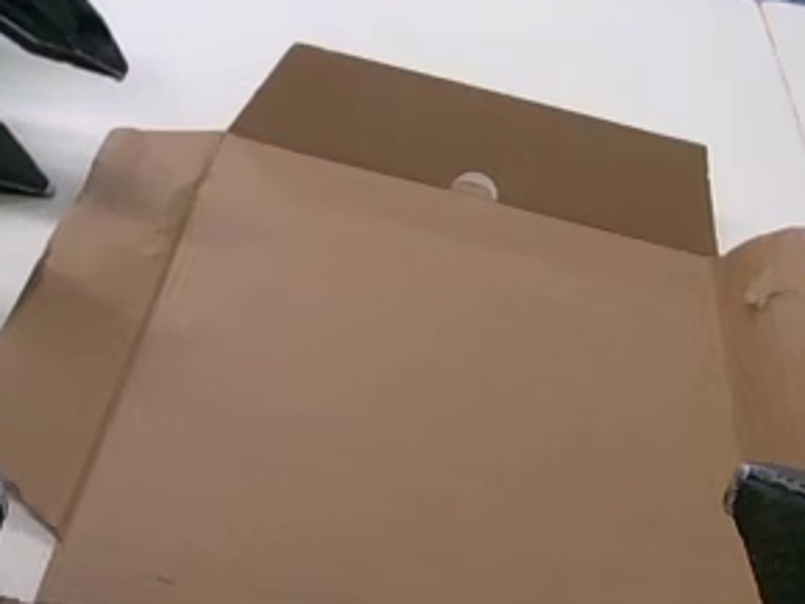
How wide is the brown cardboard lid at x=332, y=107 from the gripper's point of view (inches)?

1.4

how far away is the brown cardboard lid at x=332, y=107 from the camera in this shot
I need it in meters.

0.426

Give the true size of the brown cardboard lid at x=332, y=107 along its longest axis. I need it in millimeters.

180

